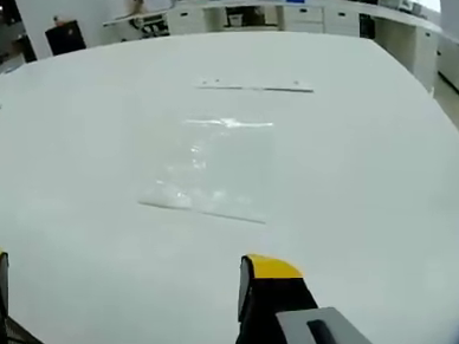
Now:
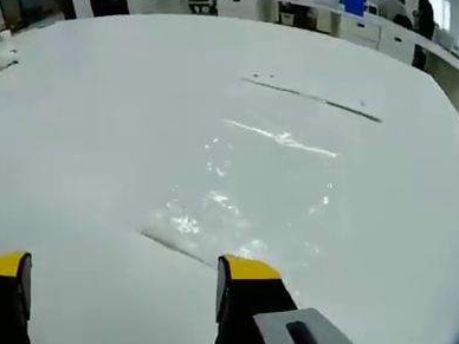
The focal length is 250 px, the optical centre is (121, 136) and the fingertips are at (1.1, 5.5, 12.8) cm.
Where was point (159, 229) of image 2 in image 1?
[157, 199]
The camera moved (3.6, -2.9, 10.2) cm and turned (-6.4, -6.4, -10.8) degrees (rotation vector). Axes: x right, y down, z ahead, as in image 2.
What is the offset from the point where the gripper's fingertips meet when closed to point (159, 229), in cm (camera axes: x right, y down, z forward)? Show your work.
Same point in image 1: (157, 199)
Lens distortion: small
With the camera's turn undone = (157, 199) rotated by (6.4, 6.4, 10.8) degrees = (175, 179)
Disparity in y = 179 − 229 = -50 px
Pixels from centre = 179 − 136 = 43 px
Depth = (focal length × move down − pixels from centre × move ahead) ÷ disparity = (250 × (-2.9) − 43 × 10.2) ÷ (-50) = (-725 − 438.6) ÷ (-50) = -1163.6 ÷ (-50) = 23.3 cm
Right of the camera ≈ 3.7 cm
Down from the camera ≈ 9.1 cm
From the fingertips = (right, down, depth) − fingertips = (3.7, 9.1, 23.3) − (1.1, 5.5, 12.8) = (2.6, 3.6, 10.5) cm
Would the fingertips close on that exact spot? no
